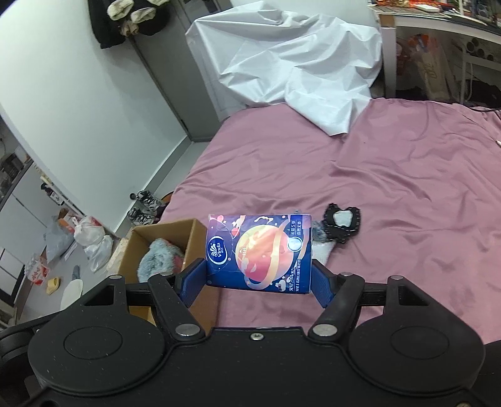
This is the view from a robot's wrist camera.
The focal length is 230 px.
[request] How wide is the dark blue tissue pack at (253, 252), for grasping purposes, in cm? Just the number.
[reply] 4.2
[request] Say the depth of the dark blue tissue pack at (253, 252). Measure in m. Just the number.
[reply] 0.128
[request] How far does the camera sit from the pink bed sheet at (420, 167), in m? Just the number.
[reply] 0.319
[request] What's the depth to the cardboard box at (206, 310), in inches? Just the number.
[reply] 11.3
